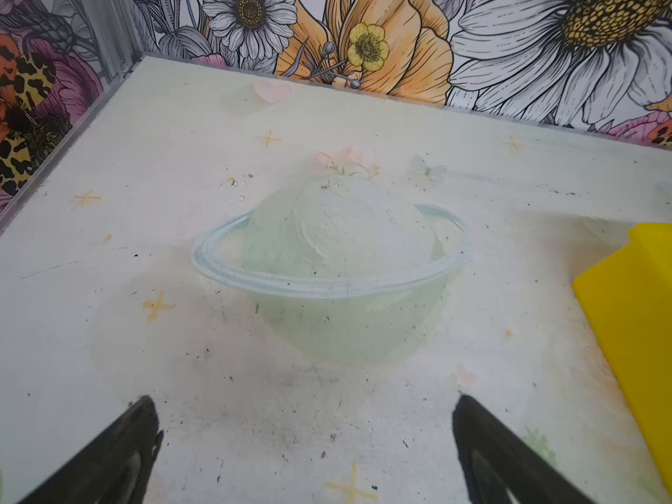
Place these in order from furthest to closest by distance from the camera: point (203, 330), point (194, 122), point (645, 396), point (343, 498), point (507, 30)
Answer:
point (507, 30) > point (194, 122) > point (645, 396) > point (203, 330) > point (343, 498)

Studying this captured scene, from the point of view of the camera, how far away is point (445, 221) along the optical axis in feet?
1.109

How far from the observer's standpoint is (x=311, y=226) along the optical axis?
304mm

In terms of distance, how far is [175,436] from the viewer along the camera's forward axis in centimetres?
19.4

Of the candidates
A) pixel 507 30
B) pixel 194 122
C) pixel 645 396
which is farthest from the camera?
pixel 507 30

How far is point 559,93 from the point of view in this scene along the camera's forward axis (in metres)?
0.469

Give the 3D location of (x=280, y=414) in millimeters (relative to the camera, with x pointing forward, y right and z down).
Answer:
(214, -40, 107)

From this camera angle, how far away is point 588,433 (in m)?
0.248

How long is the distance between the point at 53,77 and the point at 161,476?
43.0 cm

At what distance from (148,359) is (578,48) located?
59.6 centimetres

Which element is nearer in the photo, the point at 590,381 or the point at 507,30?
the point at 590,381

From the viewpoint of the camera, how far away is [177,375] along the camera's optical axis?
0.213 meters

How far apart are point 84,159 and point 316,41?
1.092 ft

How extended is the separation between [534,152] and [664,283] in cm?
24.1

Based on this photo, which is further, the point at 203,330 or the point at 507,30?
the point at 507,30

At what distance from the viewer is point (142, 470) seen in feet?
0.268

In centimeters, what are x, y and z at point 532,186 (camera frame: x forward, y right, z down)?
(39.3, 23.8, -7.6)

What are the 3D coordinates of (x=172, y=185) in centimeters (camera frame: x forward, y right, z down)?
(30.0, -17.2, -6.5)

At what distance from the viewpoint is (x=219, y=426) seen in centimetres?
20.2

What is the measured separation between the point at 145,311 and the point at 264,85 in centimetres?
32.9

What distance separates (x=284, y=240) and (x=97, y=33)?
403mm

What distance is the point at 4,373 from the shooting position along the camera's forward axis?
0.191 meters

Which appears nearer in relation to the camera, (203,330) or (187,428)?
(187,428)
